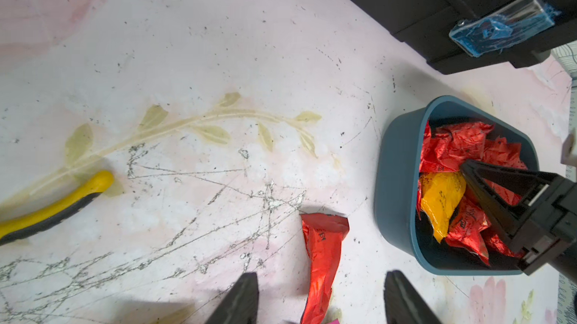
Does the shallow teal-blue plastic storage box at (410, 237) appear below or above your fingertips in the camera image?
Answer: above
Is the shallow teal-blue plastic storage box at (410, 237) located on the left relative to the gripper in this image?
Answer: no
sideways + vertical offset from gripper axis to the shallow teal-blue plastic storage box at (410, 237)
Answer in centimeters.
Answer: right: 8.0, down: 8.4
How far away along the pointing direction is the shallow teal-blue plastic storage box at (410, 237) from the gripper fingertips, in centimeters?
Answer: 10.4
